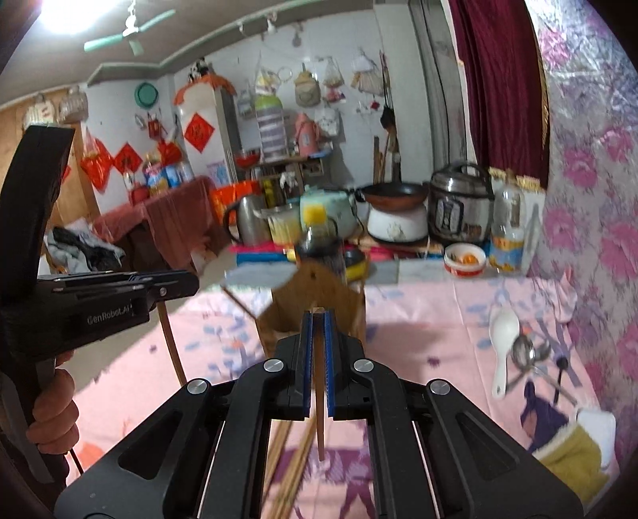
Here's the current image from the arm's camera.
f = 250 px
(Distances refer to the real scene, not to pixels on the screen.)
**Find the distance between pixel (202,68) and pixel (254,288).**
approx. 8ft

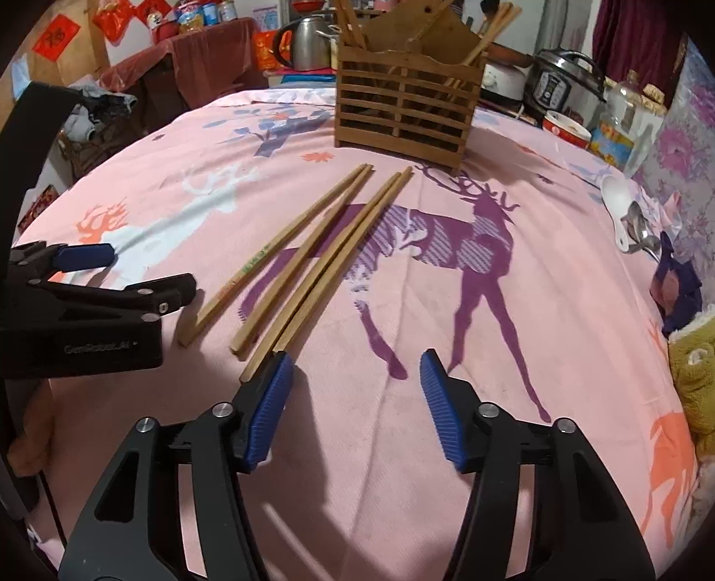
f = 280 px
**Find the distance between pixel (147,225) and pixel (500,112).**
approx. 3ft

